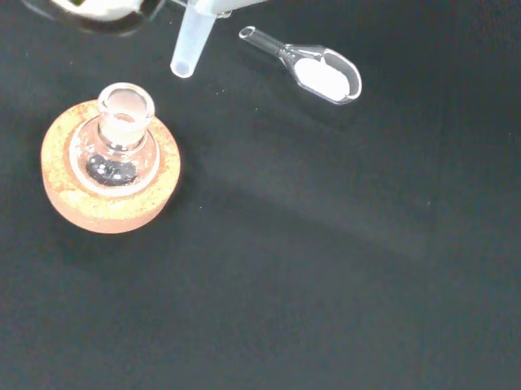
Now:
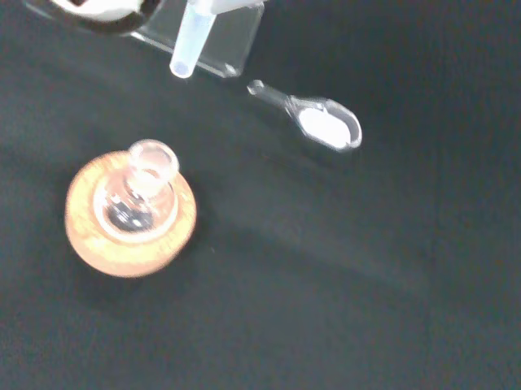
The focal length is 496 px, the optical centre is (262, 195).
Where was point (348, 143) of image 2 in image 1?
[346, 95]
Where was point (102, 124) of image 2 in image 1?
[81, 71]
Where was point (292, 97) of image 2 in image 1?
[288, 46]
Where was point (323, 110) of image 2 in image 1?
[321, 60]
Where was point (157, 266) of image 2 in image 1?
[140, 222]
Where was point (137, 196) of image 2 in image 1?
[114, 146]
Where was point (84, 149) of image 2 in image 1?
[61, 98]
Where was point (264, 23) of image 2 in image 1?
out of view
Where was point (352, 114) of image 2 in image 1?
[352, 64]
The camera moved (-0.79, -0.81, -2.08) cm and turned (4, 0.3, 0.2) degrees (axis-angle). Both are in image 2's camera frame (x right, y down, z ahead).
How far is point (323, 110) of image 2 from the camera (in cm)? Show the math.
In image 1: (321, 60)
Lens distortion: small
Without the rotation = (321, 60) rotated by (-4, -0.3, -0.2) degrees = (317, 96)
Disparity in y = 96 - 110 = -14 px
Pixels from centre = 96 - 195 = -99 px
Depth = (focal length * move down - pixels from centre * move ahead) / disparity = (496 * (-0.81) - (-99) * (-2.08)) / (-14) = (-401.76 - 205.92) / (-14) = -607.68 / (-14) = 43.4 cm
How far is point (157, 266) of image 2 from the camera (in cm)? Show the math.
In image 1: (140, 222)
Lens distortion: small
Without the rotation = (140, 222) rotated by (-4, -0.3, -0.2) degrees = (137, 257)
Disparity in x = 137 - 157 = -20 px
Pixels from centre = 137 - 262 = -125 px
Depth = (focal length * move right - pixels from centre * move ahead) / disparity = (496 * (-0.79) - (-125) * (-2.08)) / (-20) = (-391.84 - 260) / (-20) = -651.84 / (-20) = 32.6 cm
